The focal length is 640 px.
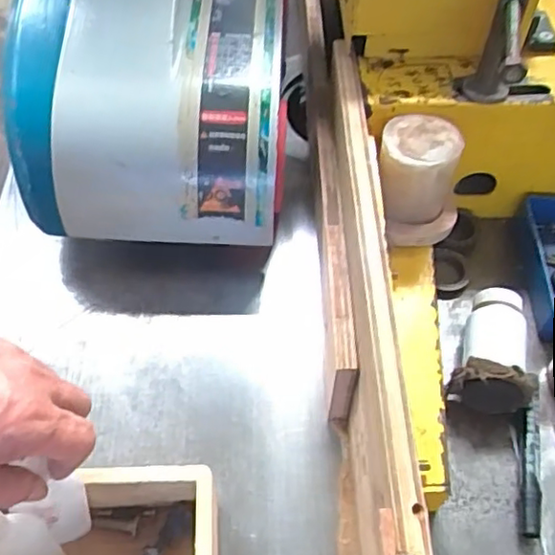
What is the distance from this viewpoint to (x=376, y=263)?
435mm

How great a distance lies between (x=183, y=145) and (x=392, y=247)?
0.197 m

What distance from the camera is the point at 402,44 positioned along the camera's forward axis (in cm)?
55.3

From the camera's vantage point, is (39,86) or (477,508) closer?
(477,508)

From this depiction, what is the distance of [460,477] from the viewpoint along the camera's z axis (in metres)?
0.488

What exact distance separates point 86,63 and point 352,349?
326mm

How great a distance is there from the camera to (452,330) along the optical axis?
1.859 ft

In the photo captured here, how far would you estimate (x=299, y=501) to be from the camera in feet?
1.561

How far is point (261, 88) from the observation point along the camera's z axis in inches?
21.56

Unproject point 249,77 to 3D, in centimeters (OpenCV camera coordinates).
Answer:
(-2.4, -17.1, 54.8)

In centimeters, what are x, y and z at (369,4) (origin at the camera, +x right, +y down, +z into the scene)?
(7.5, -22.1, 52.0)

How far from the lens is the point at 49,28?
563mm

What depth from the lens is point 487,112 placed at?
54.0 cm

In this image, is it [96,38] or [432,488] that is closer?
[432,488]

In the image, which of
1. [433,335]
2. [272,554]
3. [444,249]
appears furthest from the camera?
[444,249]

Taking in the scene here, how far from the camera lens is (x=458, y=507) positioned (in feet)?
1.561

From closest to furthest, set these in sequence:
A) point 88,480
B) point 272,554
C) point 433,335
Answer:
point 88,480 < point 272,554 < point 433,335

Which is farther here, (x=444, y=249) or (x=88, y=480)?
(x=444, y=249)

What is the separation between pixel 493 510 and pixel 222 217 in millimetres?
315

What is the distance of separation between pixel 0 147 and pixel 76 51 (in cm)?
151.3

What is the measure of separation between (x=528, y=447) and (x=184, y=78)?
1.332ft

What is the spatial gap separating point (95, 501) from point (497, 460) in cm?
30.3

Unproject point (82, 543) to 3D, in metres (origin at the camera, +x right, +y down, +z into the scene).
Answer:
(-0.136, 0.186, 0.440)
